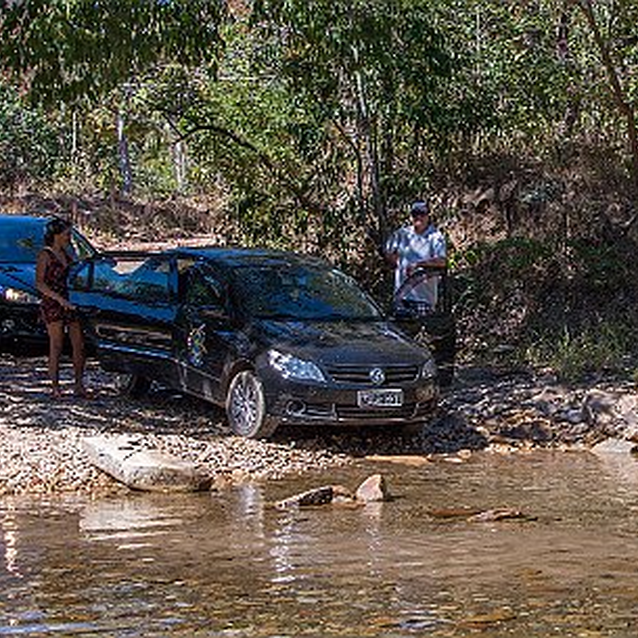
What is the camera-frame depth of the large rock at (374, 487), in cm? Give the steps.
Edge pixels: (353, 494), (389, 494)
Actual span across the view ≈ 24.8 cm
Apparent span = 389 - 353 = 36 px
Focal length ≈ 1650 px
Distance from the camera = focal length * actual span / apparent span = 1650 * 24.8 / 36 = 1136.7 cm
